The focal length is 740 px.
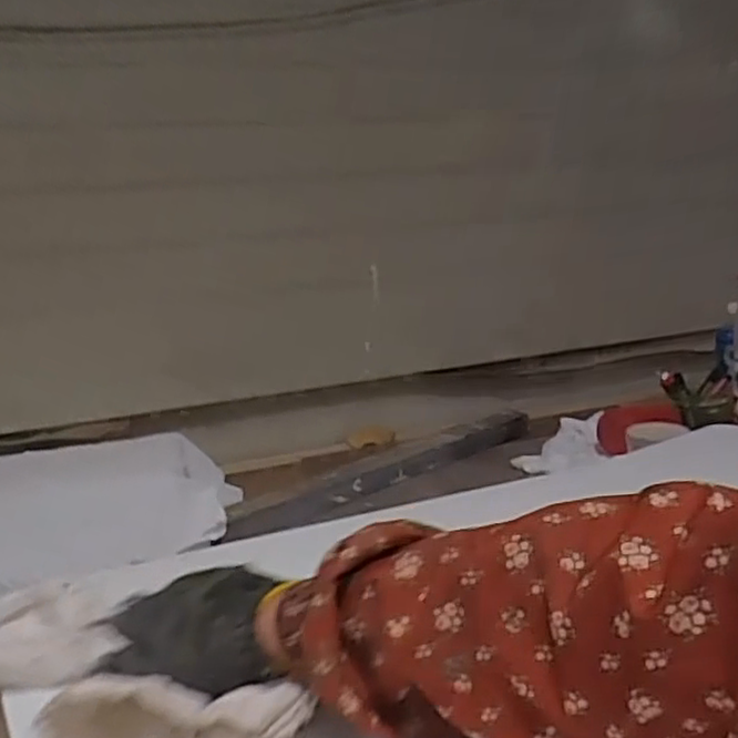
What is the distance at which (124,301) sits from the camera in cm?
141.2

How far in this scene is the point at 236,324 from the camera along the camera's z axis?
1.466 metres

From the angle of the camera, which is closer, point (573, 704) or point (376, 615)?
point (573, 704)

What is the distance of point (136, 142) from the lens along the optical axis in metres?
1.326

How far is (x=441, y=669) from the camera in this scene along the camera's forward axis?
0.344 meters

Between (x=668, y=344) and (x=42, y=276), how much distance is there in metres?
1.256

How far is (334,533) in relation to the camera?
2.431ft

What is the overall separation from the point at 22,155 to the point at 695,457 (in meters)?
1.163

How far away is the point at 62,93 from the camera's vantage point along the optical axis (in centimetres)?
125.3

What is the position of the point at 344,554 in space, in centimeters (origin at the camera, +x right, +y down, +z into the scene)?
(-1.3, 9.5, 37.8)

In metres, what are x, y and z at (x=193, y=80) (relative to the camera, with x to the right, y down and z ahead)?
(-0.268, -0.440, 1.129)

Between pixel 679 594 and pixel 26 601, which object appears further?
pixel 26 601

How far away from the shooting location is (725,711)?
0.843 ft

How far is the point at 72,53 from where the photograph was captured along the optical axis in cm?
116.1

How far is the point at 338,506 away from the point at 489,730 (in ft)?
2.483

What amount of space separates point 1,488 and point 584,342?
4.146 ft

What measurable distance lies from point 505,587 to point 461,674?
4.9 cm

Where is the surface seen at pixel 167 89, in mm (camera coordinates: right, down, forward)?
(-315, -439, 1162)

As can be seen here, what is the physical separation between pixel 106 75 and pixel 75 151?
0.774 ft

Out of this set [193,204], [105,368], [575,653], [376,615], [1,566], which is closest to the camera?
[575,653]

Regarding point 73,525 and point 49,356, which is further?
point 49,356

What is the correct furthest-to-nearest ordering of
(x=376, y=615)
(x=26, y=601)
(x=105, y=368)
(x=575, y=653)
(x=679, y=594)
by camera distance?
(x=105, y=368) > (x=26, y=601) > (x=376, y=615) > (x=575, y=653) > (x=679, y=594)

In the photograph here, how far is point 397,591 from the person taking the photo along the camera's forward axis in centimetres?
36.4
